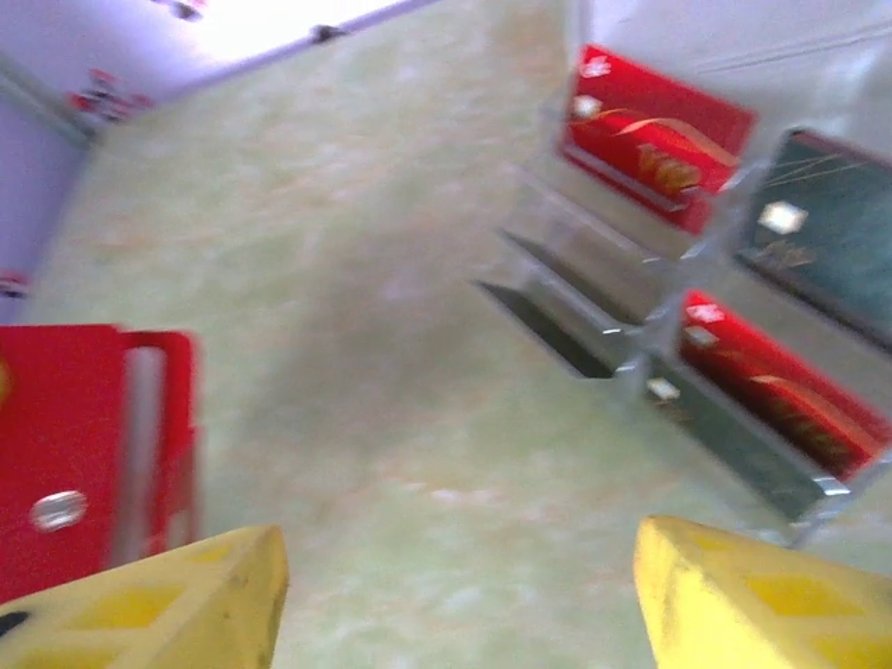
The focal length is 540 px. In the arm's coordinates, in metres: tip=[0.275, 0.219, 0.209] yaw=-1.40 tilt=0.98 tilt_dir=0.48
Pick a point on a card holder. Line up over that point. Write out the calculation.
Card holder: pixel (652, 286)
Going straight down, the gripper lands at: (636, 587)
Error right in the image ≈ 0.036 m
Error up in the image ≈ 0.123 m
Image right, in the arm's axes = (cos(yaw), sin(yaw)) = (cos(-1.40), sin(-1.40)) = (0.170, -0.985)
Image up, in the arm's axes = (-sin(yaw), cos(yaw)) = (0.985, 0.170)
Move = error right * image right + error up * image up = 0.036 * (0.170, -0.985) + 0.123 * (0.985, 0.170) = (0.127, -0.015) m
New position = tip + move = (0.275, 0.219) + (0.127, -0.015) = (0.402, 0.204) m
Distance to move = sqrt(0.127^2 + (-0.015)^2) = 0.128 m
Lined up already (within 0.02 m)? 0.128 >= 0.02, so no
